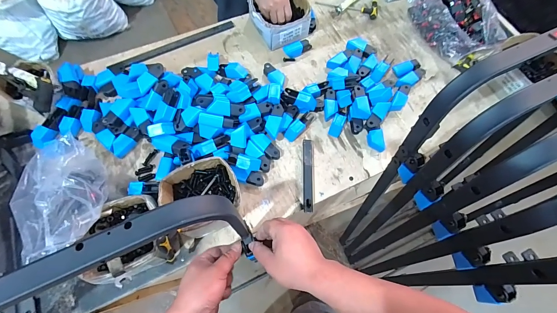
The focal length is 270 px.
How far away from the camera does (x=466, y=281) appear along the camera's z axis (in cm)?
52.9

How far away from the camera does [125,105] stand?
0.65 metres

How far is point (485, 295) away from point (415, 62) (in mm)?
608

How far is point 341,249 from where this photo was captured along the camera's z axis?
1322 mm

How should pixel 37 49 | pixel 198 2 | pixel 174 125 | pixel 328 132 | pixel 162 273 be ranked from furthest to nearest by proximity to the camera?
1. pixel 198 2
2. pixel 37 49
3. pixel 328 132
4. pixel 174 125
5. pixel 162 273

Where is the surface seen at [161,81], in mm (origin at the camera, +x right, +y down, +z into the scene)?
(-290, -185, 658)

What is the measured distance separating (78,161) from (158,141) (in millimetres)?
176

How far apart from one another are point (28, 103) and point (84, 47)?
1595 mm

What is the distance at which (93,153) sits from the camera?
0.66 m

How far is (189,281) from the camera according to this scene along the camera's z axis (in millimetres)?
389

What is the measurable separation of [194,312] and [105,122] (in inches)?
19.63

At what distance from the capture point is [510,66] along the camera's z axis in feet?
1.33

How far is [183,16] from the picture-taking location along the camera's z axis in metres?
2.06

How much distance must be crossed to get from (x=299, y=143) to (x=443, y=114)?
33.3 cm

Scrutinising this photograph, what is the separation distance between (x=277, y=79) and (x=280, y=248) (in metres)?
0.48

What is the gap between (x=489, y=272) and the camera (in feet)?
1.54

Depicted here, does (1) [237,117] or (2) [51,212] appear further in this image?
(1) [237,117]

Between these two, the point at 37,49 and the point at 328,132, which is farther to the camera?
the point at 37,49

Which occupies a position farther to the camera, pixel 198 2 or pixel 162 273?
pixel 198 2

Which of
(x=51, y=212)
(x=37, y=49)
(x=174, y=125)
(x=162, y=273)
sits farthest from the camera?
(x=37, y=49)

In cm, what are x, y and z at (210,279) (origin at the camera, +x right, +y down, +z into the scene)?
(-9.9, 18.1, 39.1)

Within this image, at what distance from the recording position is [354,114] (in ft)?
2.28

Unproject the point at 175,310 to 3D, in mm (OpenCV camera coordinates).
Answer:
(-140, 210, 363)
